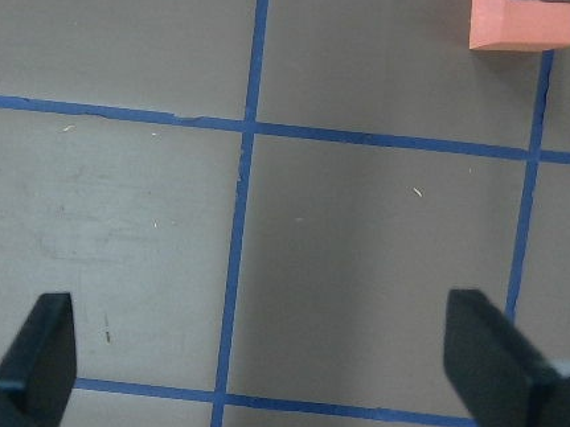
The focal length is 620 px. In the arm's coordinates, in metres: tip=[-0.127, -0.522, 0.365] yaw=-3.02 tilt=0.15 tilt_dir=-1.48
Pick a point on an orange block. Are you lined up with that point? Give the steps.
Orange block: pixel (508, 23)
Spot straight below the gripper: (236, 173)
Error right in the image ≈ 0.198 m
Error up in the image ≈ 0.114 m
Image right, in the arm's axes = (cos(yaw), sin(yaw)) = (cos(-3.02), sin(-3.02)) = (-0.993, -0.121)
Image up, in the arm's axes = (-sin(yaw), cos(yaw)) = (0.121, -0.993)
Move = error right · image right + error up · image up = 0.198 · (-0.993, -0.121) + 0.114 · (0.121, -0.993) = (-0.183, -0.137) m
Goal = tip + move = (-0.127, -0.522) + (-0.183, -0.137) = (-0.310, -0.659) m
Length of the move = √((-0.183)² + (-0.137)²) = 0.229 m
Lined up (within 0.02 m)? 0.229 ≥ 0.02, so no
